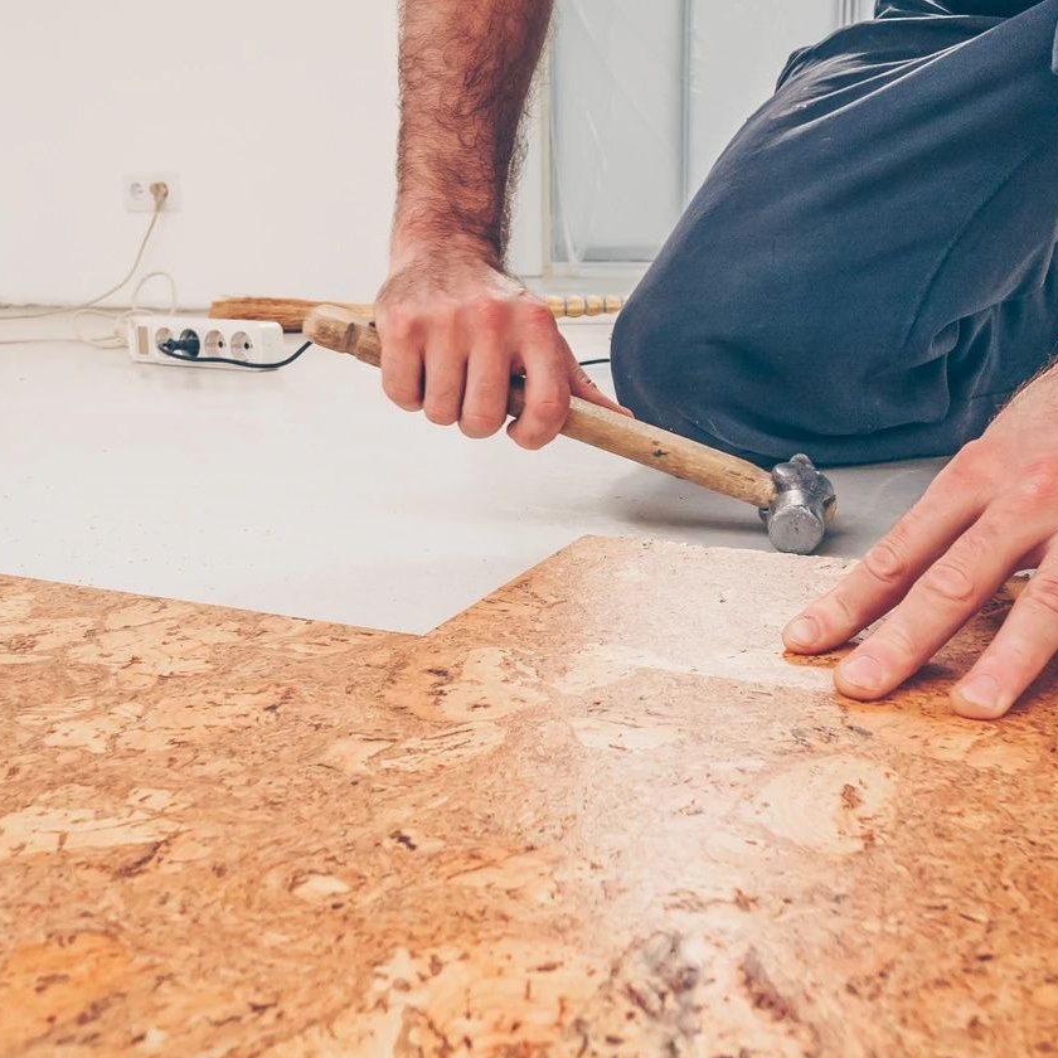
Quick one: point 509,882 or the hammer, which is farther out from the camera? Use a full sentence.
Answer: Seen from the camera, of the hammer and point 509,882 the further one is the hammer.
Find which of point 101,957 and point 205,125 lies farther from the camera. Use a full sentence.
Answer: Measured from the camera, the farther of point 101,957 and point 205,125 is point 205,125.
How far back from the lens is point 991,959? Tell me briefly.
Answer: Point 991,959 lies at roughly 488 millimetres from the camera.
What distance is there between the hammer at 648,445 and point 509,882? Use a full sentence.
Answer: The distance separating the hammer at 648,445 and point 509,882 is roughly 331 millimetres.
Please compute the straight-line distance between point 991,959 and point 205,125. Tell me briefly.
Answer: distance from point 991,959 to point 205,125 is roughly 1728 millimetres
